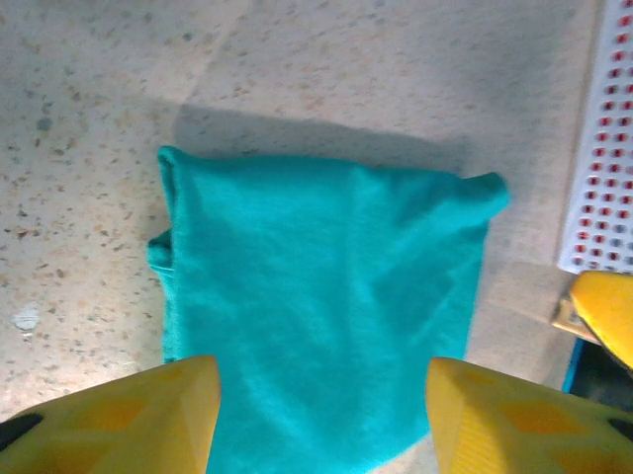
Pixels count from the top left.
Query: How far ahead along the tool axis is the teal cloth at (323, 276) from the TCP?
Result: roughly 93 millimeters
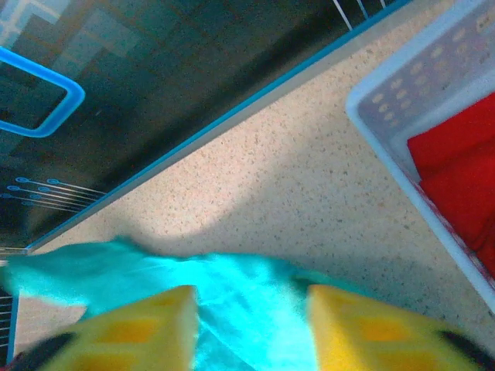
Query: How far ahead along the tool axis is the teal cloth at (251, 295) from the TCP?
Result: roughly 162 millimeters
